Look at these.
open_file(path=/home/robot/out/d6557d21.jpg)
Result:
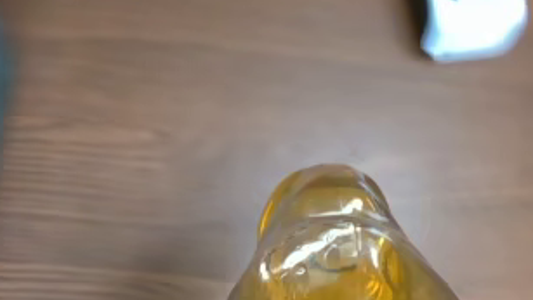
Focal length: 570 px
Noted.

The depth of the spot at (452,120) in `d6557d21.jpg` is 54 centimetres.
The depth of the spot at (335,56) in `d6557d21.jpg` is 55 centimetres.
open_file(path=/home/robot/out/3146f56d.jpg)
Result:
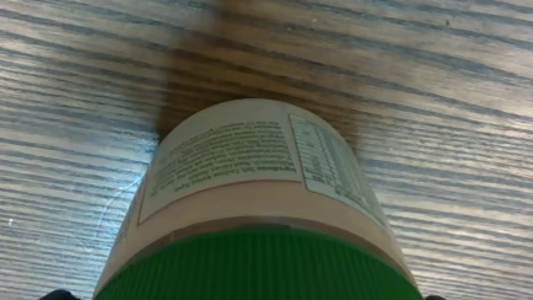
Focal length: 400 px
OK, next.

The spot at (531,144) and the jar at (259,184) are 10 centimetres apart.
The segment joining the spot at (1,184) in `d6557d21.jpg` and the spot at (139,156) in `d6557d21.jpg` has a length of 11 centimetres.
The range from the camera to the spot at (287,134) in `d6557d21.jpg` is 53 centimetres.
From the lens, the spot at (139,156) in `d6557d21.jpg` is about 51 centimetres away.
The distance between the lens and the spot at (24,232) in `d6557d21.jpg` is 49 centimetres.
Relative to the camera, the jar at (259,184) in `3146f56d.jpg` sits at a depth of 8 centimetres.
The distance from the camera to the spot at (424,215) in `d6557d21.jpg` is 52 centimetres.
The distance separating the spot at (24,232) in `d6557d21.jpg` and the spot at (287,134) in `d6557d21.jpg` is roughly 24 centimetres.
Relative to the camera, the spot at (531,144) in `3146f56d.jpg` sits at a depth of 13 centimetres.
